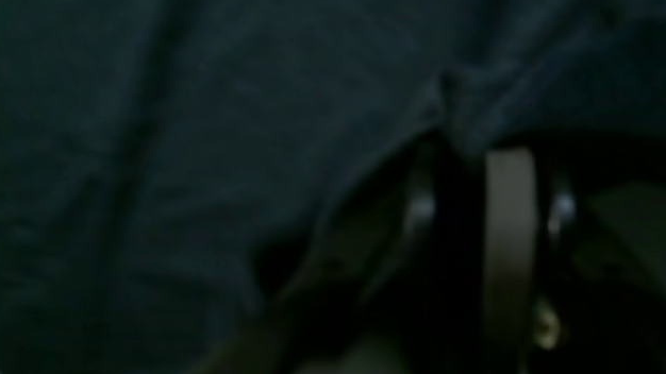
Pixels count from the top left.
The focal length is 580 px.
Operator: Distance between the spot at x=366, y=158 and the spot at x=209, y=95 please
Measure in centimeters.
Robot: 6.6cm
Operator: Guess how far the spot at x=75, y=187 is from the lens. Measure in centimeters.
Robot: 26.3cm
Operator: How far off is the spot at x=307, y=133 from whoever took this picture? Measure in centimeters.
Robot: 21.5cm
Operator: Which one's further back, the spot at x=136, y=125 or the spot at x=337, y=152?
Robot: the spot at x=136, y=125
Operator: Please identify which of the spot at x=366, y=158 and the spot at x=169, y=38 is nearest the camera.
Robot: the spot at x=366, y=158
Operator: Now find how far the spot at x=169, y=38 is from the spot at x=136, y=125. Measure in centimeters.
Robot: 3.6cm
